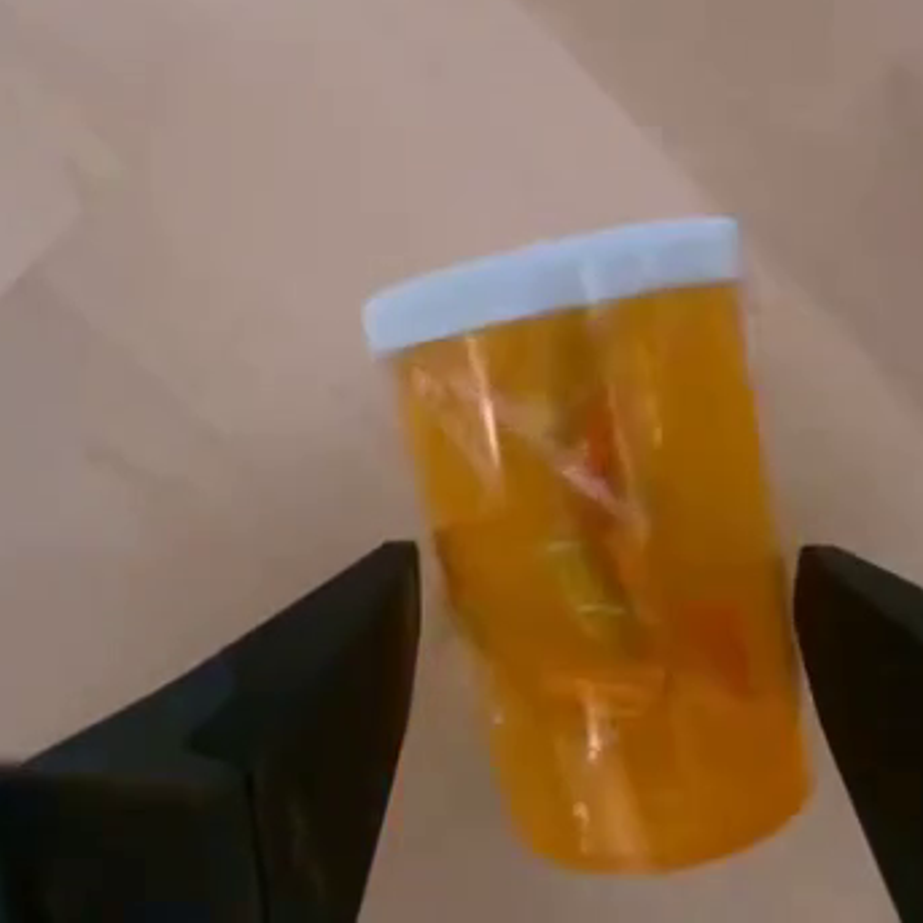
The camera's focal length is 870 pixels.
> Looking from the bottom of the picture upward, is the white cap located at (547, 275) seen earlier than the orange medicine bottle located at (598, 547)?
No.
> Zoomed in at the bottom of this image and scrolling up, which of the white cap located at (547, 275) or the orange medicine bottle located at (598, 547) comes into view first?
The orange medicine bottle.
